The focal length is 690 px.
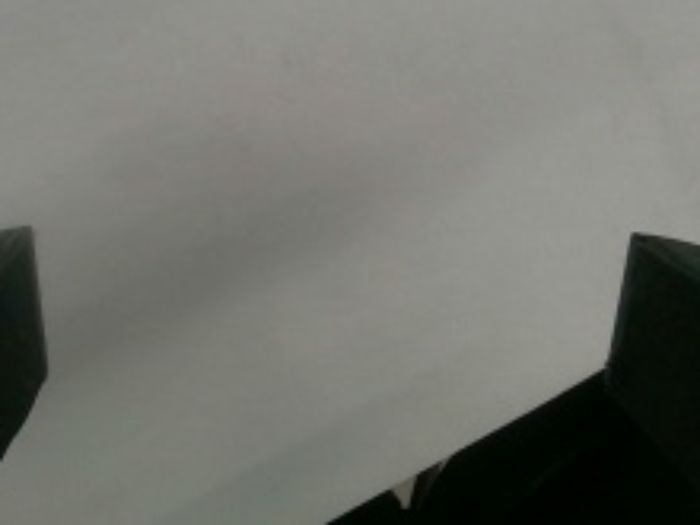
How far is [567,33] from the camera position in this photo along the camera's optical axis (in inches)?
6.28

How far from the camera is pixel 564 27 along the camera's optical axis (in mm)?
159

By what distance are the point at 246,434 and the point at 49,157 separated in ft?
0.251

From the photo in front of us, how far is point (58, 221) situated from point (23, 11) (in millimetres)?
43

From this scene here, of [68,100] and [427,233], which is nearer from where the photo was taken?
[68,100]

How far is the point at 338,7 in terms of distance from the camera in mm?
144

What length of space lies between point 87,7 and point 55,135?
2.7 cm

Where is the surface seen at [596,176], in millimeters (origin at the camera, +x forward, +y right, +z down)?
(170, 57, -20)

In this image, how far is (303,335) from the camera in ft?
0.522

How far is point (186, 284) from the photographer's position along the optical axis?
5.86 inches

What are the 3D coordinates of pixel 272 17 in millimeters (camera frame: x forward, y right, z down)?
(141, -16, -51)

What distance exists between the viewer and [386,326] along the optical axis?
16.4 centimetres

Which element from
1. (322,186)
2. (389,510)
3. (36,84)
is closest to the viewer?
(36,84)

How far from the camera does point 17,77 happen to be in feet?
0.424

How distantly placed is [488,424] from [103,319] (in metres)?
0.096

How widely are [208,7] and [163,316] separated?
0.219 feet

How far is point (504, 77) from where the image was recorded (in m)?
0.158

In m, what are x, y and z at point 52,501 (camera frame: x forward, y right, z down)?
(0.152, -0.067, 0.054)

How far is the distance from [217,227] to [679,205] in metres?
0.111

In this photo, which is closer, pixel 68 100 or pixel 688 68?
pixel 68 100

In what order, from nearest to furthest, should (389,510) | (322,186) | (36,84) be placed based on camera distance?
(36,84) → (322,186) → (389,510)

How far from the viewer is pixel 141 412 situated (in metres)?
0.153

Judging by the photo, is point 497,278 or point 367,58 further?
point 497,278
